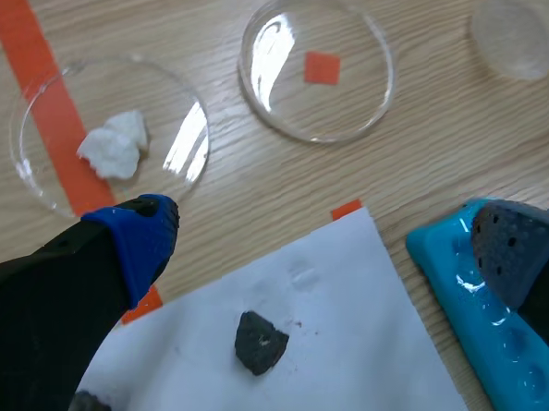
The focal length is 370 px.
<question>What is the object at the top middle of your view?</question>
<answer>It is a clear round dish.</answer>
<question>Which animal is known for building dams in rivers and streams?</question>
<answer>The beaver.</answer>
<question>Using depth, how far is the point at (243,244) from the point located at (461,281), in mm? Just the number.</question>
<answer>118</answer>
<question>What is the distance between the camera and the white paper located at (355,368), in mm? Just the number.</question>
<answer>187</answer>
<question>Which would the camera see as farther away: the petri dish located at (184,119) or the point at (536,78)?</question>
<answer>point at (536,78)</answer>
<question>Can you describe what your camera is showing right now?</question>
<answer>I see a wooden-looking tabletop with clear round dishes, orange tape, a white sheet with a dark lump on it, and a bright blue object near my gripper's fingers.</answer>
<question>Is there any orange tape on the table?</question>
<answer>Yes, there is orange tape on the table.</answer>
